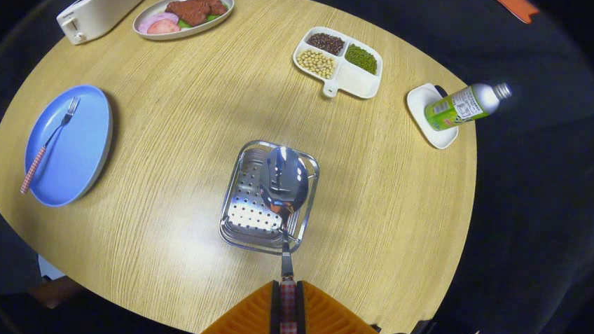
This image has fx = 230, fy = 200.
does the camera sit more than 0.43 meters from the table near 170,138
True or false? False
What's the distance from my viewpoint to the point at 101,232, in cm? ~21.4 centimeters
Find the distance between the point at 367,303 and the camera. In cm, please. ~27.9 centimeters
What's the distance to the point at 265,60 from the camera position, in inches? ~12.8 inches
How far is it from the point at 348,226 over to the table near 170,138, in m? ~0.275 meters
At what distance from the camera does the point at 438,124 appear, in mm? ~340 millimeters
